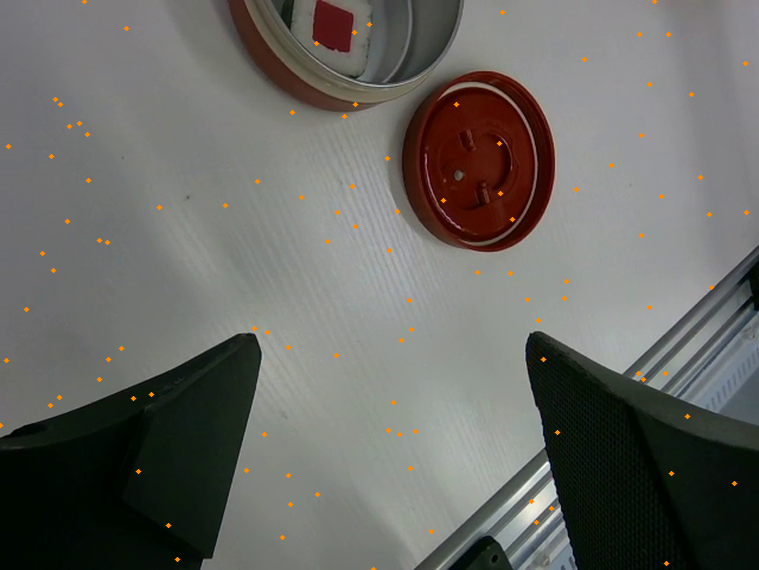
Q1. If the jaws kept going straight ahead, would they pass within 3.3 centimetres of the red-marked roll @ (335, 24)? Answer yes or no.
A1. No.

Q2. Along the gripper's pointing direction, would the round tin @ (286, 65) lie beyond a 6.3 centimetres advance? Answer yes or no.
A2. Yes.

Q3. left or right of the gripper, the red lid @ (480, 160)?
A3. Right.

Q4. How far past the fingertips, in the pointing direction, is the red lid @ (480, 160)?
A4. 18.9 centimetres.

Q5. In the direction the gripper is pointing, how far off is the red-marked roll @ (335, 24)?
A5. 16.7 centimetres.

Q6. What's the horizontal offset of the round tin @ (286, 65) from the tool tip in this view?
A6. 5.0 centimetres to the left.

